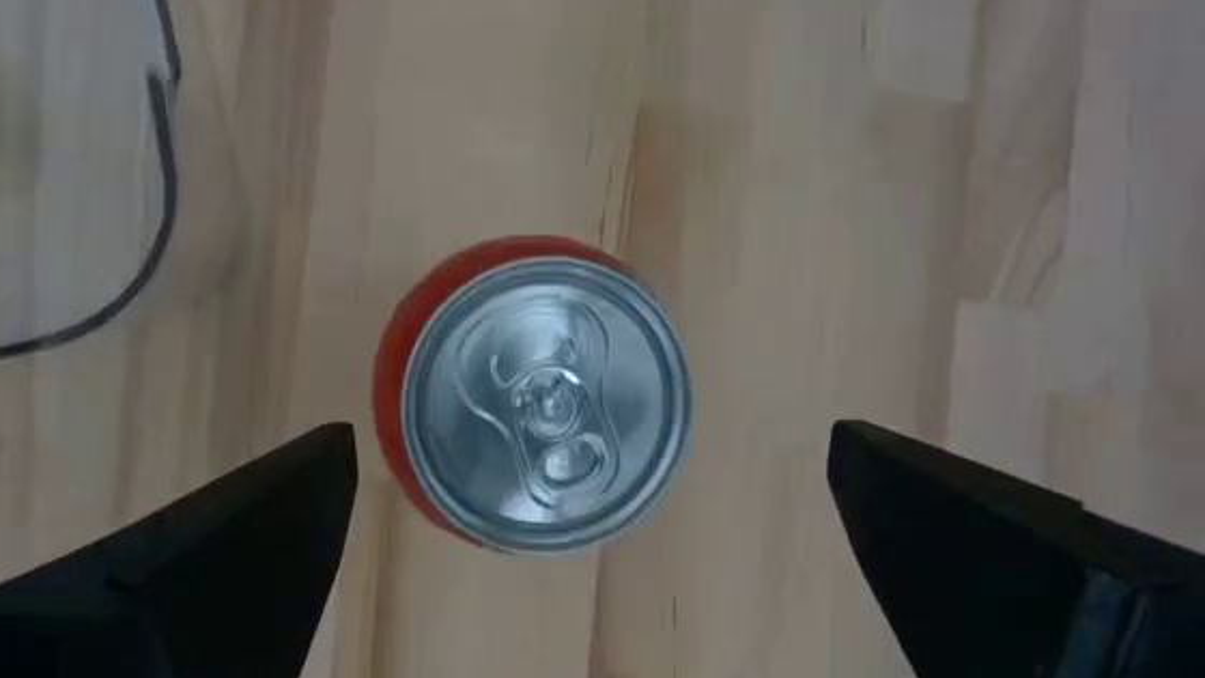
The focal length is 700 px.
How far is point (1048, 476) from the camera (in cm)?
28.7
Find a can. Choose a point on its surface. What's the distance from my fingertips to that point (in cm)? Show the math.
Where the fingertips would meet: pixel (586, 458), depth ≈ 11.0 cm
Can: pixel (532, 397), depth ≈ 12.7 cm
Ahead = object depth - fingertip depth = 12.7 - 11.0 = 1.7 cm
Right of the fingertips ≈ -0.8 cm
Down from the fingertips ≈ -0.8 cm
Straight-line distance = √(ahead² + right² + down²) = √(1.7² + (-0.8)² + (-0.8)²) = 2.0 cm
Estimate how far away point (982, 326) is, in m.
0.280
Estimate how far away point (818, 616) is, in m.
0.273
